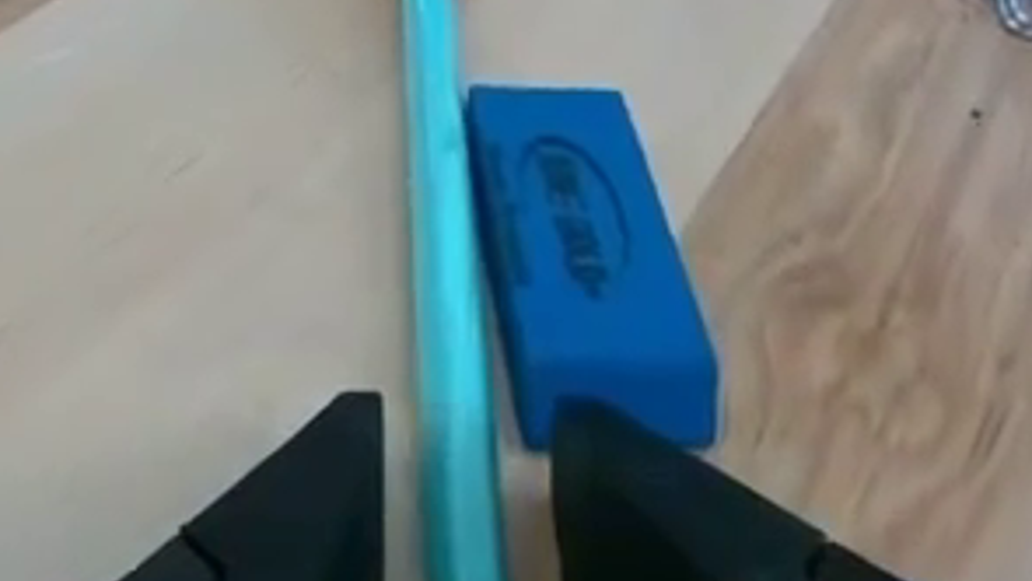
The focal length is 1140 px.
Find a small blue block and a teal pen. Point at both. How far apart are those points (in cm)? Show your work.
Small blue block: pixel (606, 337), depth ≈ 10.8 cm
Teal pen: pixel (467, 575), depth ≈ 9.2 cm
Gap across the image ≈ 2.3 cm
Depth gap = 10.8 - 9.2 = 1.6 cm
Total distance = √(gap across the image² + depth gap²) = √(2.3² + 1.6²) = 2.8 cm
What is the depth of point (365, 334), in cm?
10.9
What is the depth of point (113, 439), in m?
0.098
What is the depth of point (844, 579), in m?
0.069
